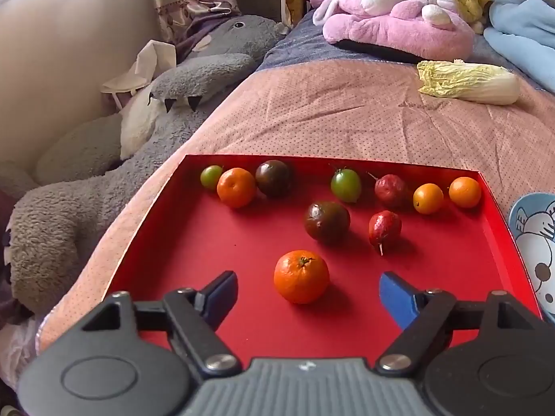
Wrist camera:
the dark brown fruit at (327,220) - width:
40 mm
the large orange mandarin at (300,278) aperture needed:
41 mm
